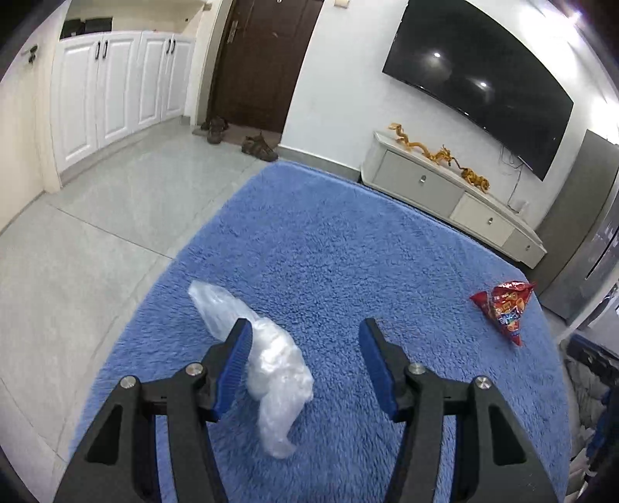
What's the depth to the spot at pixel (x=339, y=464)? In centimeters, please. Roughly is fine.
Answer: about 10 cm
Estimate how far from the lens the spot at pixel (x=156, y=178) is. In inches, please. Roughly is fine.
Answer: about 44 in
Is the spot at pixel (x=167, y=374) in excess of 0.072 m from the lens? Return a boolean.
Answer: true
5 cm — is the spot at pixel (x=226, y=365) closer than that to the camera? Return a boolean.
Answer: false
